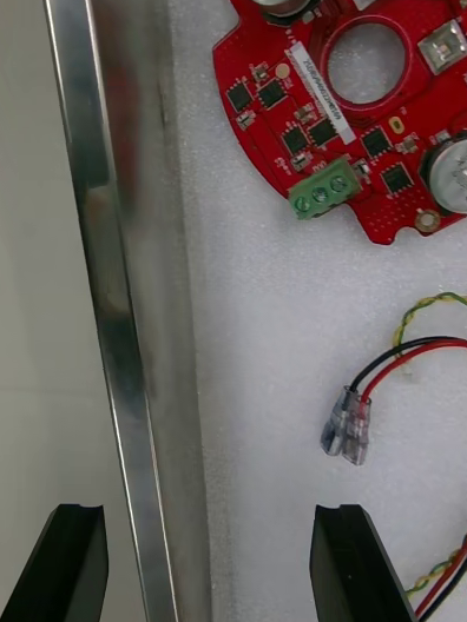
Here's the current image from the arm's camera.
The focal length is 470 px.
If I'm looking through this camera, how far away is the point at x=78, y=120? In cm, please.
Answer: Approximately 10.5 centimeters.
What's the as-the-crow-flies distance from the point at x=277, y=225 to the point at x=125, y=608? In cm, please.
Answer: Approximately 17.6 centimeters.
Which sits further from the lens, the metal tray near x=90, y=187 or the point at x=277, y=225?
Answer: The point at x=277, y=225.
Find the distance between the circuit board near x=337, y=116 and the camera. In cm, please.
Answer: Approximately 11.7 centimeters.
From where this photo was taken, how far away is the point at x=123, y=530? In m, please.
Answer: Approximately 0.185 meters.
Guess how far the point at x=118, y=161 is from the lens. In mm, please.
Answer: Approximately 109 millimeters.
